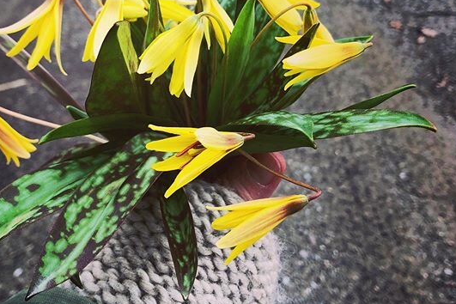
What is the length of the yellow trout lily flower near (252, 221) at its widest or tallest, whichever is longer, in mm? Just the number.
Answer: 39
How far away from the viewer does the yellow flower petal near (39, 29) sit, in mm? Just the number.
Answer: 336
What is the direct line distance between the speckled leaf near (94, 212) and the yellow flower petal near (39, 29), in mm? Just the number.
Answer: 89
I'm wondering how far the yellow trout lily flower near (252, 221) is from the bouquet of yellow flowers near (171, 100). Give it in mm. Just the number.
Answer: 84
